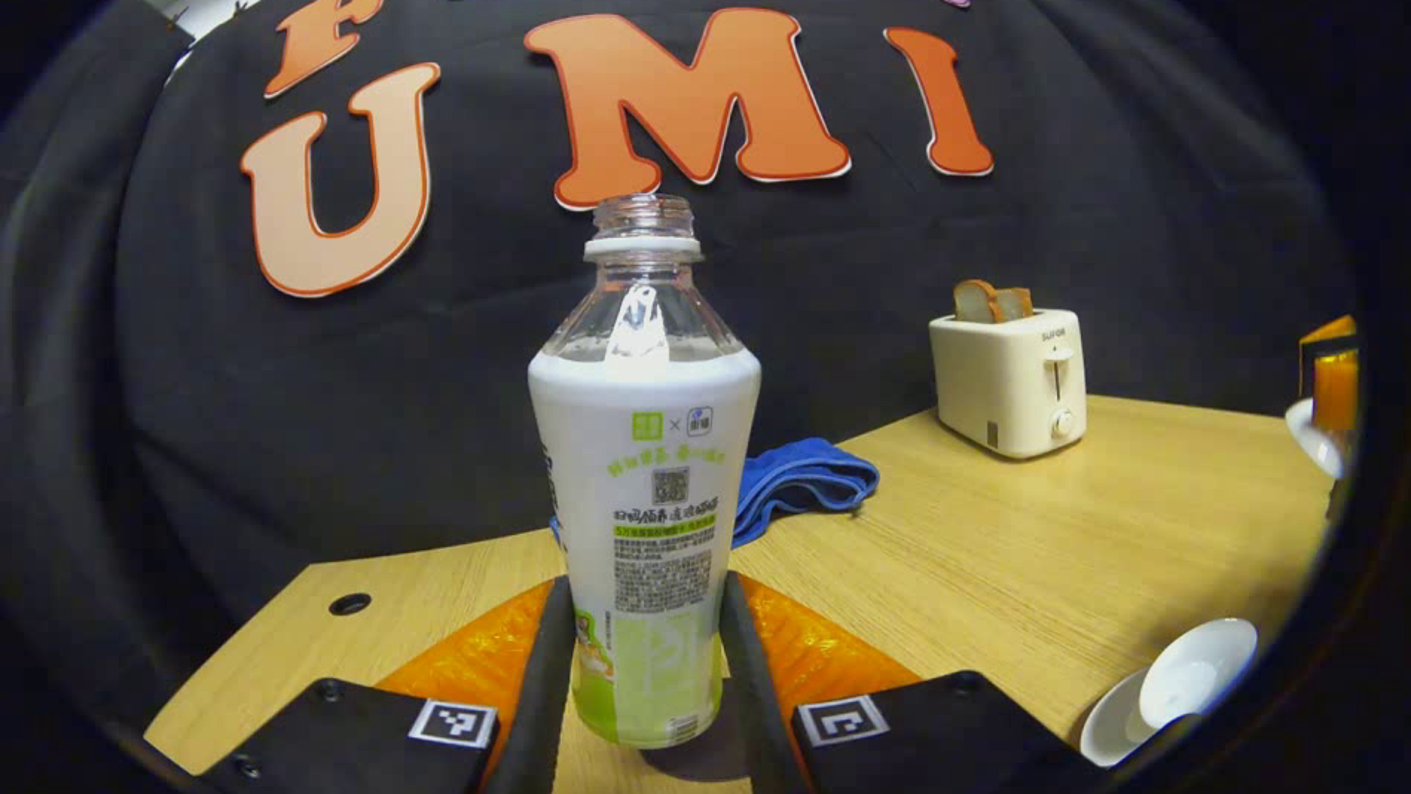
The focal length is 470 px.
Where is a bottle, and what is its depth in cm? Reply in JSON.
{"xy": [644, 489], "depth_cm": 9.2}
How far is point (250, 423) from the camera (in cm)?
43.3
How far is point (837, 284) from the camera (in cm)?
49.6
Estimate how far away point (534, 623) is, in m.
0.102
